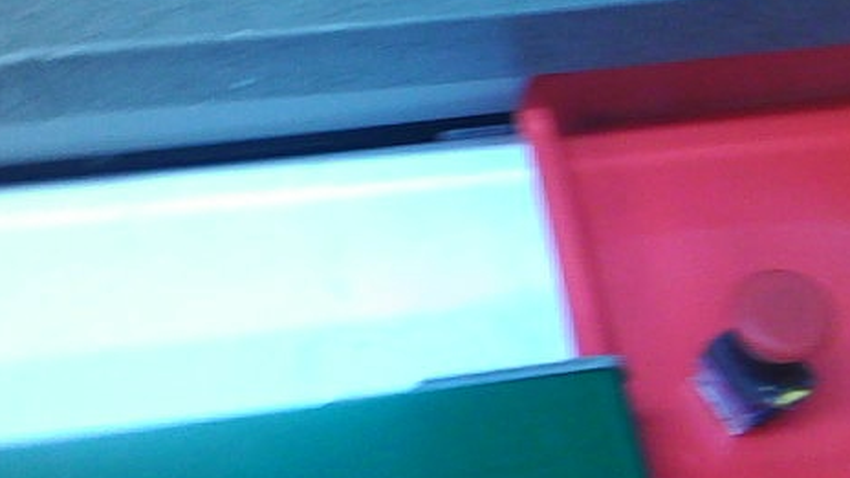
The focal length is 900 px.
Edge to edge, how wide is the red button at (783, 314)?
~3.6 cm
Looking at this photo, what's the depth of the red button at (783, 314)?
~33.3 cm
